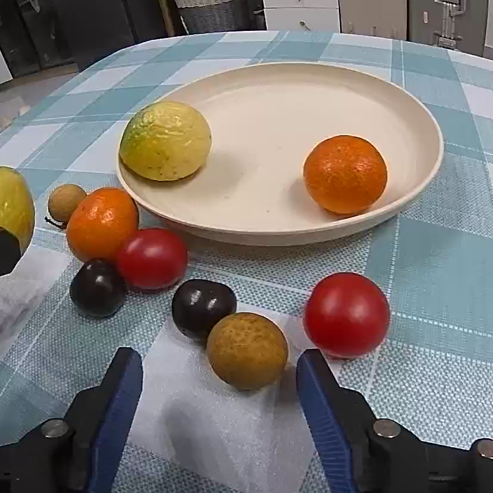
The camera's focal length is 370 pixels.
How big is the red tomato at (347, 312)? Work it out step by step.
True size: about 3.3 cm
Opposite edges: (334, 356), (360, 275)
Apparent size = sqrt((360 - 334)^2 + (356 - 275)^2) = 85 px
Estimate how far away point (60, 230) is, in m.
0.239
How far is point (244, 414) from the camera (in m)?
0.140
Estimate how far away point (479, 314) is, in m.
0.143
